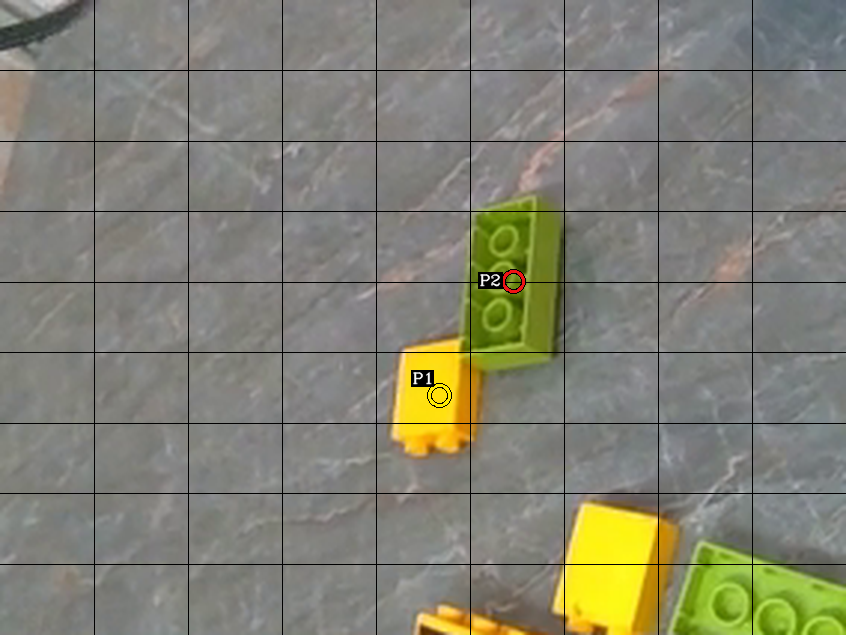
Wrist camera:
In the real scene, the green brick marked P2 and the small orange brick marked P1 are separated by 55 millimeters, point to point.
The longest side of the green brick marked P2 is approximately 69 millimeters.
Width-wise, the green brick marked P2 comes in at 38 millimeters.
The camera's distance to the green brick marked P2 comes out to 451 millimeters.
